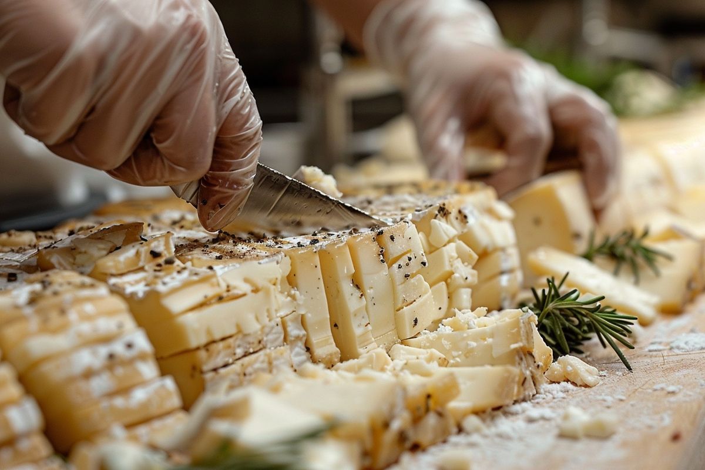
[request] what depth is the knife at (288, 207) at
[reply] The knife at (288, 207) sits 59.3 cm from the camera.
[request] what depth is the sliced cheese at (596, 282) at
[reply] The sliced cheese at (596, 282) sits 68.0 cm from the camera.
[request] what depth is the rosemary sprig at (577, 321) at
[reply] The rosemary sprig at (577, 321) sits 62.3 cm from the camera.
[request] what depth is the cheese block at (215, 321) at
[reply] The cheese block at (215, 321) sits 49.9 cm from the camera.
